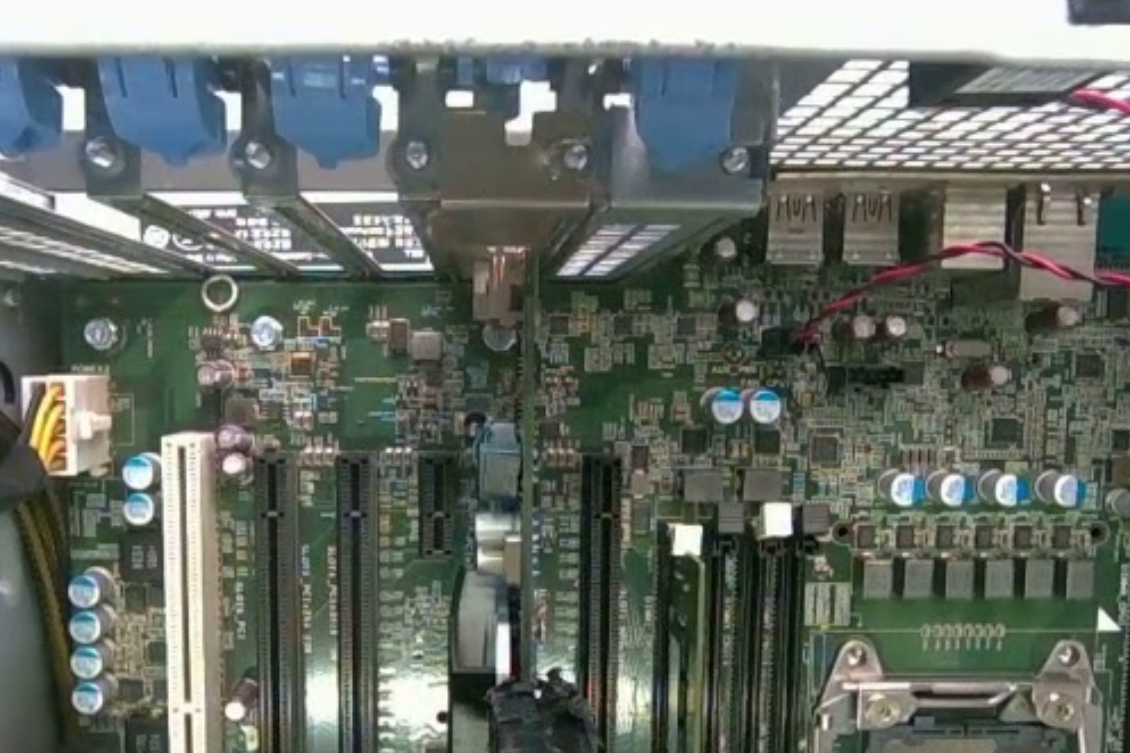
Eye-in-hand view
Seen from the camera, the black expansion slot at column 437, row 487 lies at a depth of 225 millimeters.
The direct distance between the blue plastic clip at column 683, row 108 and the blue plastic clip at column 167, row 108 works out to 59 millimeters.
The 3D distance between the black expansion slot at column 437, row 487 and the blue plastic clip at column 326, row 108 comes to 133 millimeters.
